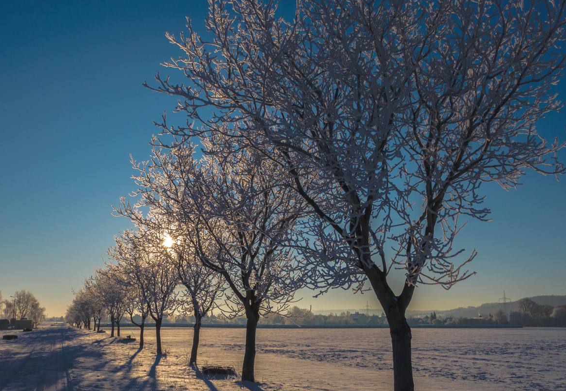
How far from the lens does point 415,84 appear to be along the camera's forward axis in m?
7.21

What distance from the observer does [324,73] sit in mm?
7002

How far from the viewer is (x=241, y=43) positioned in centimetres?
733

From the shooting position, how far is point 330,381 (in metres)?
16.2

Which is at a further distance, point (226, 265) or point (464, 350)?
point (464, 350)

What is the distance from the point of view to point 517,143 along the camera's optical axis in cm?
610

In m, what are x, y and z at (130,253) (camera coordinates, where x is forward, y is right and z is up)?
(26.58, -9.97, -3.73)

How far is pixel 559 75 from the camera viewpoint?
680cm

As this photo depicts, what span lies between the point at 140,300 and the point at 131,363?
30.9 feet

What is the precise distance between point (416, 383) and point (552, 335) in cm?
6213

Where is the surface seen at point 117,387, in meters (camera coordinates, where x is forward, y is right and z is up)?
(12.39, -5.02, -5.79)

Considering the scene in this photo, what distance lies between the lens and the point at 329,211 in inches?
284

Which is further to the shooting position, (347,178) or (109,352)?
(109,352)

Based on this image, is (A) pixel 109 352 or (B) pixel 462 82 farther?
(A) pixel 109 352

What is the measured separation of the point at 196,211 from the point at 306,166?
4195mm

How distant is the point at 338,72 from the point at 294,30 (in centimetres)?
147

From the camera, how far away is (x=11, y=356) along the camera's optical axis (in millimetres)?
23309

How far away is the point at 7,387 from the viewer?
1215 centimetres

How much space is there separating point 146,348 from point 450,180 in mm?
29895

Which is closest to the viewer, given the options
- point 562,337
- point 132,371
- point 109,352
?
point 132,371

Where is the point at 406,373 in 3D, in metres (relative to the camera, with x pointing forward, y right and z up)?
(7.24, 2.16, -3.12)

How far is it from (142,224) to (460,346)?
37351 mm

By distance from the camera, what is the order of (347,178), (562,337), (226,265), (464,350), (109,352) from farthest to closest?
(562,337), (464,350), (109,352), (226,265), (347,178)
